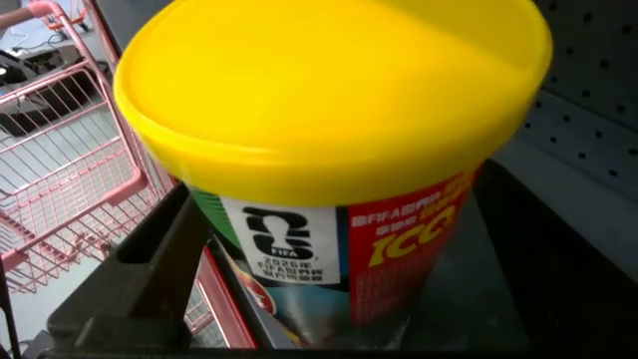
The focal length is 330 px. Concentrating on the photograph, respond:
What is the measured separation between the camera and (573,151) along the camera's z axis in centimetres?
26.6

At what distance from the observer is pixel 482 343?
0.195m

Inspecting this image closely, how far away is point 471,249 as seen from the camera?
9.06 inches

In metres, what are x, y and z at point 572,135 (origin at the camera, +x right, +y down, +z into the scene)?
(0.204, -0.038, 0.261)

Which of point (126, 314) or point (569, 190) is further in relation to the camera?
point (569, 190)

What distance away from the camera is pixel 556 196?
0.251 metres

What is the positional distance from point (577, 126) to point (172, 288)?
30.3 cm

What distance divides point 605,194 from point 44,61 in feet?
8.695

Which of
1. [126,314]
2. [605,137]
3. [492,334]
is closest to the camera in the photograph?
[126,314]

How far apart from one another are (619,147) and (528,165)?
0.057 m

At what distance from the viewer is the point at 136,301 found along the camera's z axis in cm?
6.8

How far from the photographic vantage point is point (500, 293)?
211 mm

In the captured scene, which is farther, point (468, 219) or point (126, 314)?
point (468, 219)

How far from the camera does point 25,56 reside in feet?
6.519

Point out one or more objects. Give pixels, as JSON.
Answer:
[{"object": "pink wire cart", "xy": [61, 169]}]

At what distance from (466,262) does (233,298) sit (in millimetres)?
165

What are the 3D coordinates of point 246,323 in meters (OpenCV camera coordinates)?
(-0.050, 0.098, 0.227)

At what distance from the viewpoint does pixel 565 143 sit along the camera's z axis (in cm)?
26.8
